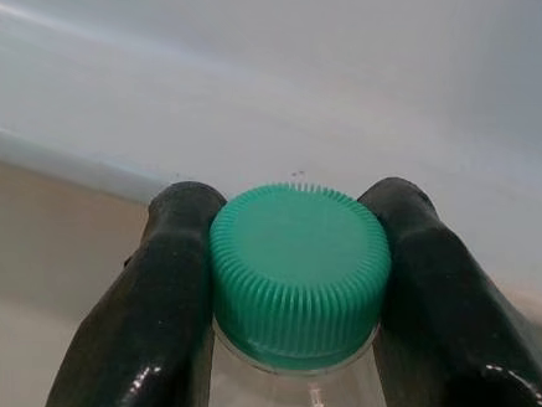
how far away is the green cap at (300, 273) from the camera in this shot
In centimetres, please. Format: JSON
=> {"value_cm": 7.6}
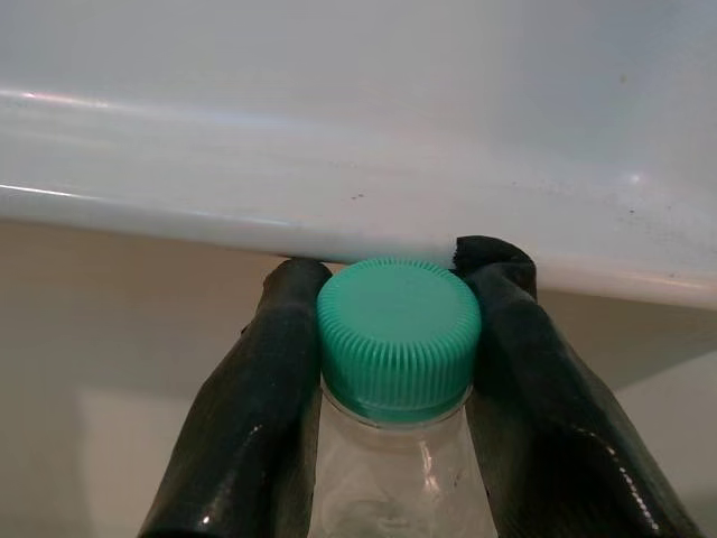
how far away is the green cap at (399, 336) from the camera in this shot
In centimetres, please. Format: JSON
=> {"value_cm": 7.3}
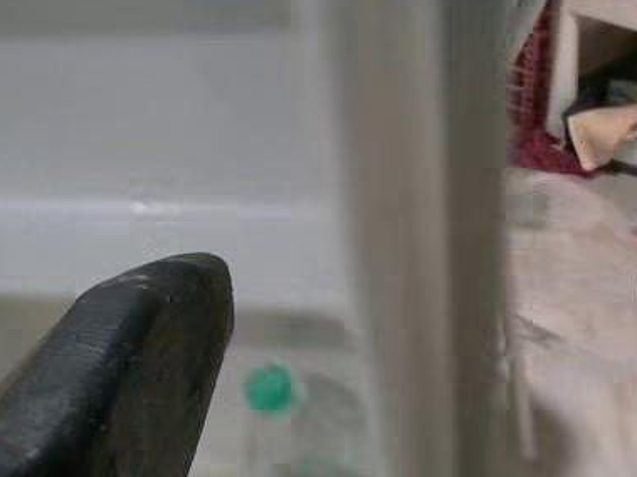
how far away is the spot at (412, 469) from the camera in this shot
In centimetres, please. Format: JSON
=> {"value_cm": 40.9}
